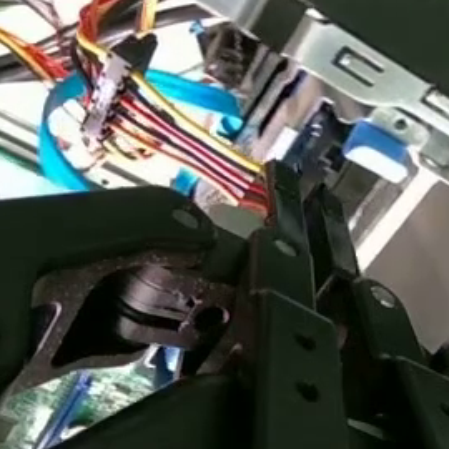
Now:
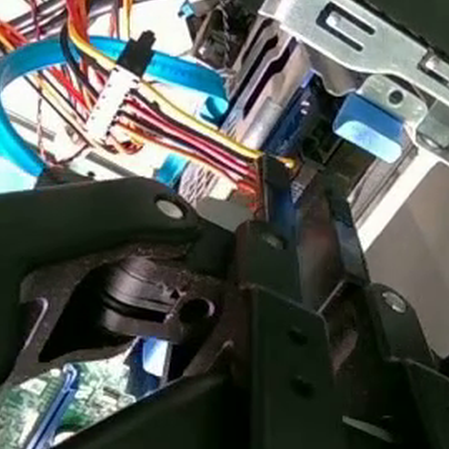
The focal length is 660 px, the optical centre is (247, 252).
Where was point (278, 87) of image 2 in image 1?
[291, 111]
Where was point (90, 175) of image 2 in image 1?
[104, 183]
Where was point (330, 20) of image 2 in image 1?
[344, 61]
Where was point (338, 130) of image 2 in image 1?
[348, 154]
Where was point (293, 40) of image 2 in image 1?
[304, 66]
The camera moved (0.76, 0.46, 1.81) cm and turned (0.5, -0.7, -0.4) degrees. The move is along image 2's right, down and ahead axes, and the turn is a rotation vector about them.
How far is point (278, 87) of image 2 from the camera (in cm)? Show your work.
Same point in image 1: (291, 111)
Lens distortion: small
With the camera's turn undone = (291, 111) rotated by (-0.5, 0.7, 0.4) degrees = (300, 117)
Parallax in y = 117 - 87 = 30 px
Pixels from centre = 117 - 252 = -135 px
Depth = (focal length · move down - pixels from centre · move ahead) / parallax = (660 · 0.46 - (-135) · 1.81) / 30 = (303.6 - (-244.35)) / 30 = 547.95 / 30 = 18.3 cm
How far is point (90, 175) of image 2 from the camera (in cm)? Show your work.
Same point in image 1: (104, 183)
Lens distortion: small
With the camera's turn undone = (104, 183) rotated by (-0.5, 0.7, 0.4) degrees = (113, 188)
Parallax in x = 113 - 90 = 23 px
Pixels from centre = 113 - 247 = -134 px
Depth = (focal length · move right - pixels from centre · move ahead) / parallax = (660 · 0.76 - (-134) · 1.81) / 23 = (501.6 - (-242.54)) / 23 = 744.14 / 23 = 32.4 cm
